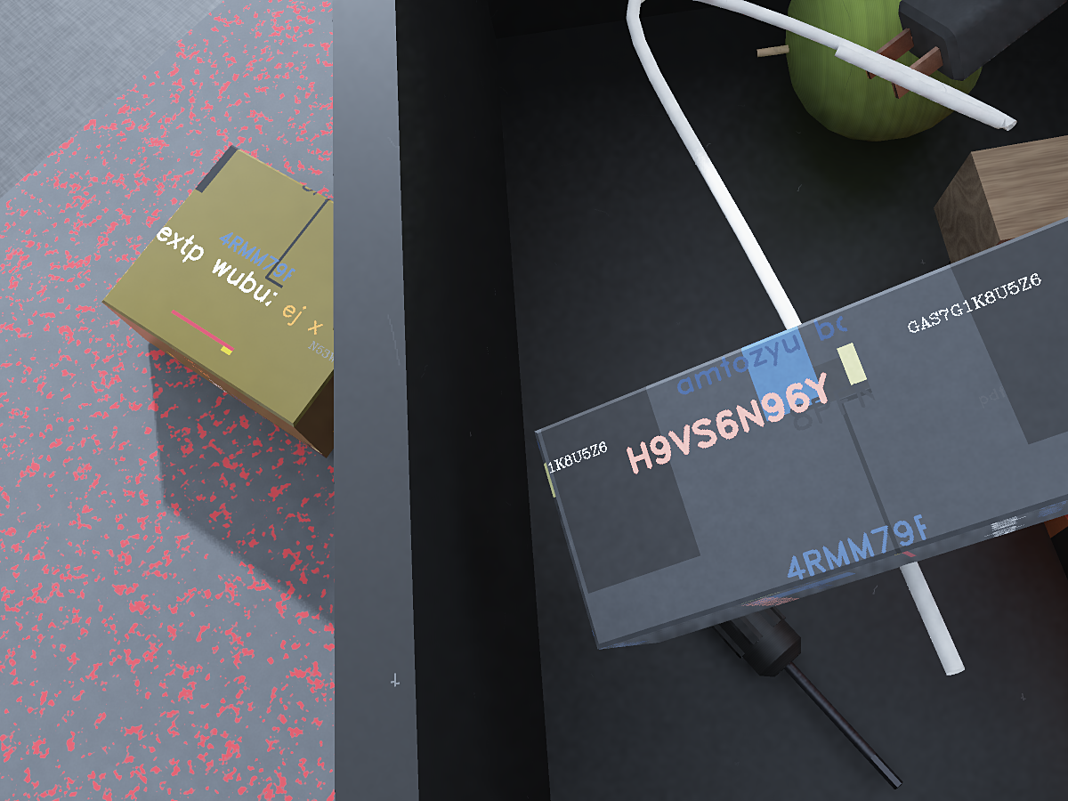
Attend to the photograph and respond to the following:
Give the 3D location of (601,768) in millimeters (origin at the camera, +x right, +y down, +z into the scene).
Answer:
(20, 107, 307)

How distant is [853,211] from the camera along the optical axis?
35.9 centimetres

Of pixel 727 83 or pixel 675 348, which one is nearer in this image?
pixel 675 348

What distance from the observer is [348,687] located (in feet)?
0.52

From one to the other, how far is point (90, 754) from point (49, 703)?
0.02 m

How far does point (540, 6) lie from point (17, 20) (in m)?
1.30

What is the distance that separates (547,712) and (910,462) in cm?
17.6

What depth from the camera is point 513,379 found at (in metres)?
0.33

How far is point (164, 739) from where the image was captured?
1.081 ft

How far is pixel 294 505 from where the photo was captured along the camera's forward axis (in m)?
0.35

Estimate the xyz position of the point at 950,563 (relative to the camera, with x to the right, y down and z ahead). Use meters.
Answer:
(0.124, 0.049, 0.315)

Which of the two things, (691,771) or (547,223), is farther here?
(547,223)

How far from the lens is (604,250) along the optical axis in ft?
1.20

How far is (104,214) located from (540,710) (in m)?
0.25

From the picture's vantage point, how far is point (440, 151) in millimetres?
238

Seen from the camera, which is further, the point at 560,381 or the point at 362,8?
the point at 560,381

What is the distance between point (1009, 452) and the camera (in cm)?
16.4

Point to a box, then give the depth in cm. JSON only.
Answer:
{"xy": [245, 294], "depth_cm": 34.3}
